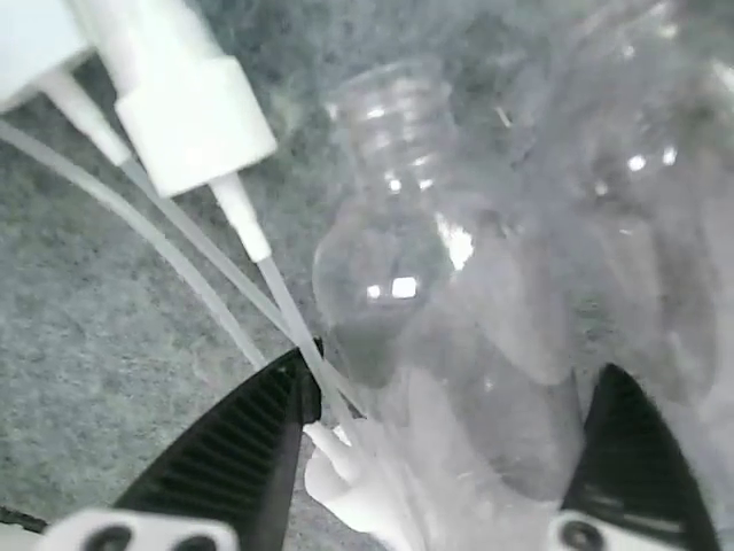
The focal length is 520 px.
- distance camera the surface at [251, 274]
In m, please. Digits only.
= 0.129
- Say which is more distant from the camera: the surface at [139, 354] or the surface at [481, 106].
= surface at [139, 354]
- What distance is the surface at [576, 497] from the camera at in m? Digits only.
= 0.081
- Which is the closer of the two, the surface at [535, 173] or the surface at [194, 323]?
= surface at [535, 173]
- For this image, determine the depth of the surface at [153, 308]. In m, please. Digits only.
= 0.135
